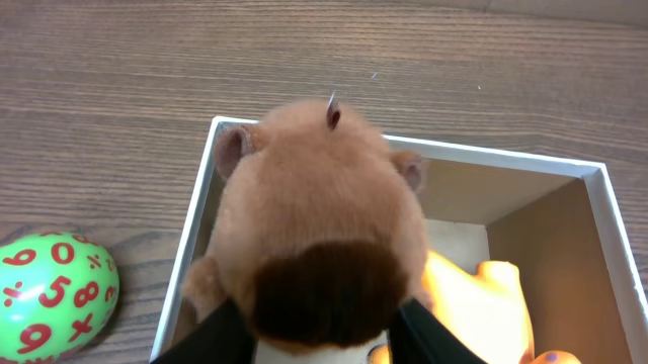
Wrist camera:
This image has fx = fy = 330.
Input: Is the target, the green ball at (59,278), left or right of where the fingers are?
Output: left
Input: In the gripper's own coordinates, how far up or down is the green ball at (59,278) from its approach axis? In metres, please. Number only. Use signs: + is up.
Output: -0.037
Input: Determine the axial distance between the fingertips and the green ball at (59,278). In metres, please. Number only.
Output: 0.048
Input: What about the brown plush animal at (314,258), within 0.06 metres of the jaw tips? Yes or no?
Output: yes
